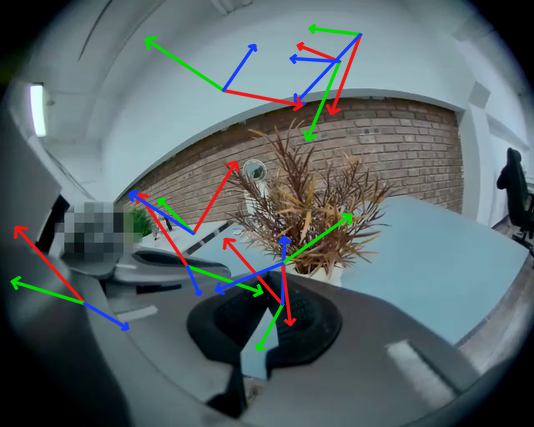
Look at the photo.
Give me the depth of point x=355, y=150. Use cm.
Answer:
54
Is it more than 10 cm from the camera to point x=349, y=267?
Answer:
yes
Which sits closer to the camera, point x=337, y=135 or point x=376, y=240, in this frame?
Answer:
point x=376, y=240
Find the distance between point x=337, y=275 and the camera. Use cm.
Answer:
19
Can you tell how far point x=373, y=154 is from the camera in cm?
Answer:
53
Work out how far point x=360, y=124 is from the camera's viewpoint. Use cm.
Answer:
50
